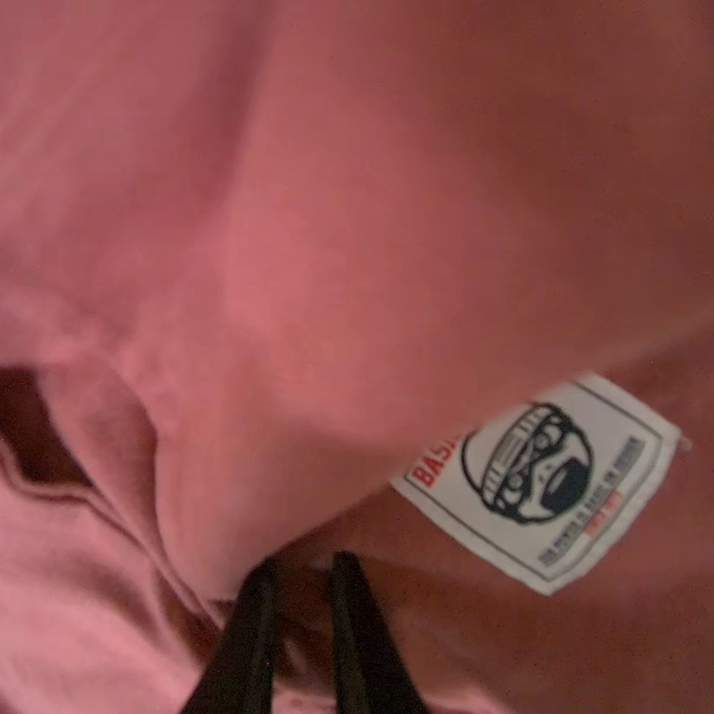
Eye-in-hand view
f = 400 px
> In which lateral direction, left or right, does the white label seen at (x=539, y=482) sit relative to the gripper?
right
